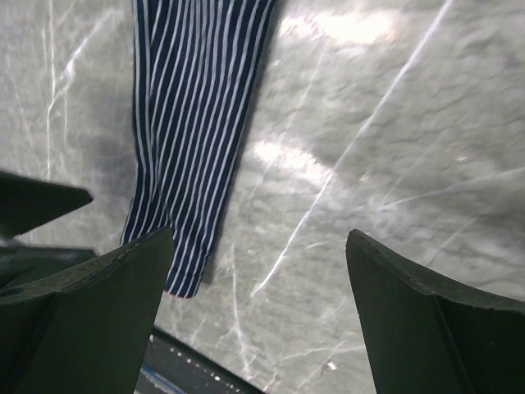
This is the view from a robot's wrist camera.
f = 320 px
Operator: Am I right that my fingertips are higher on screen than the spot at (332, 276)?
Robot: yes
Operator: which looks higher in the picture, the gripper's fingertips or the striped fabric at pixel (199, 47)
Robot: the striped fabric at pixel (199, 47)
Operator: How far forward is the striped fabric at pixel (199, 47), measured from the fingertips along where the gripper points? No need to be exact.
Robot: approximately 13 cm
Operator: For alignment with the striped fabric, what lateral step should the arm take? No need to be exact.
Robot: left by 4 cm
